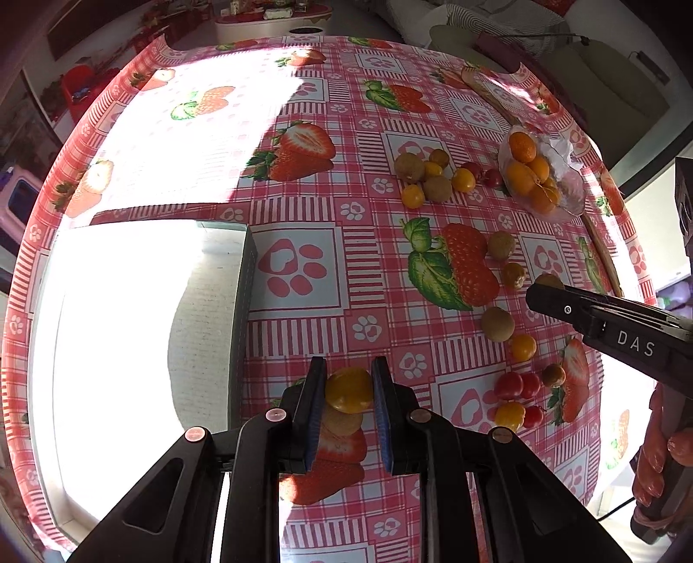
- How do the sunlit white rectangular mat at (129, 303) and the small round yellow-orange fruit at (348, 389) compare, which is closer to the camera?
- The small round yellow-orange fruit
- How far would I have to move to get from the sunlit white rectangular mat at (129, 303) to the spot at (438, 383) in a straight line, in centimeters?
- 23.8cm
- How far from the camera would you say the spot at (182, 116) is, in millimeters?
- 223mm
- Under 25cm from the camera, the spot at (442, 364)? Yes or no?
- Yes
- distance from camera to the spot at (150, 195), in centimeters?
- 18.7cm
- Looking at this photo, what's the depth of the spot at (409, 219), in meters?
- 0.211m
